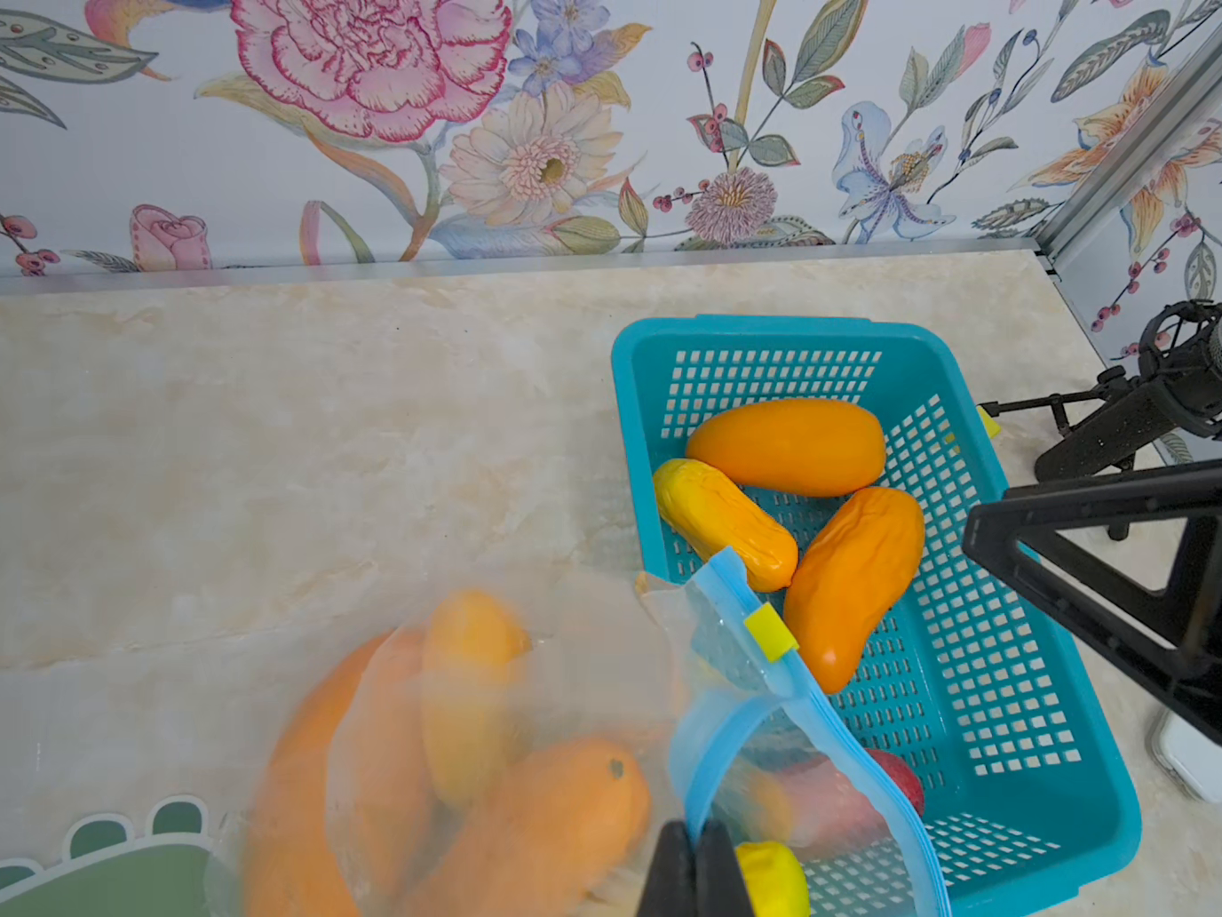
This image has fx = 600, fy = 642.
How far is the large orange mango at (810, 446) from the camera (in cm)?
44.0
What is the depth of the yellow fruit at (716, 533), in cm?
40.0
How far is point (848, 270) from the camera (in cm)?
62.4
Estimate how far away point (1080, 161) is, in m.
0.681
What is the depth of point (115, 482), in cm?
36.5
